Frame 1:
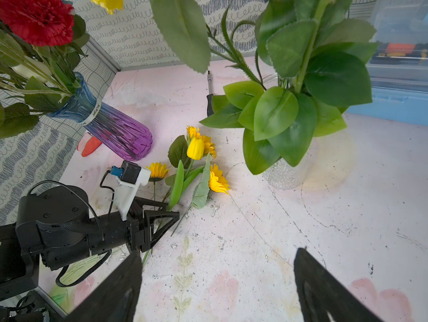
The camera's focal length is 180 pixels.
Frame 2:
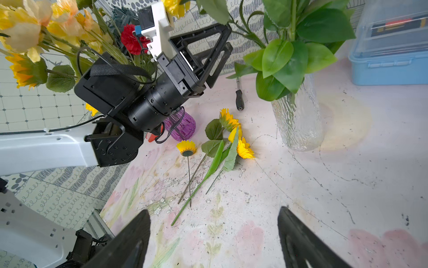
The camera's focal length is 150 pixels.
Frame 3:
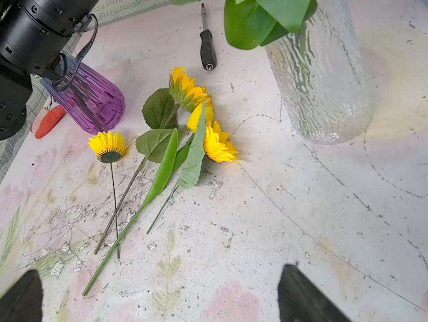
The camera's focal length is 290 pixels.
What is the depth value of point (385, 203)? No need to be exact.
about 317 mm
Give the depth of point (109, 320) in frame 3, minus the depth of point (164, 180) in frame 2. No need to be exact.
-144 mm
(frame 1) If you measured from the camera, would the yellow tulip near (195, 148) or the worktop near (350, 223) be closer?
the worktop
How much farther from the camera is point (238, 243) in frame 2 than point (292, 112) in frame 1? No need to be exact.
155 mm
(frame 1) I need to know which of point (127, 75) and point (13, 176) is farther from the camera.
point (127, 75)
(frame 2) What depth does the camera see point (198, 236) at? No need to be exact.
about 353 mm
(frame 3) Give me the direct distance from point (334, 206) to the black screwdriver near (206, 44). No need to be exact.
about 313 mm
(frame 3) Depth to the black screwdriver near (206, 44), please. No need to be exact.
about 497 mm
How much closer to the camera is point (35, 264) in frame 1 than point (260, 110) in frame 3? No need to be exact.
179 mm
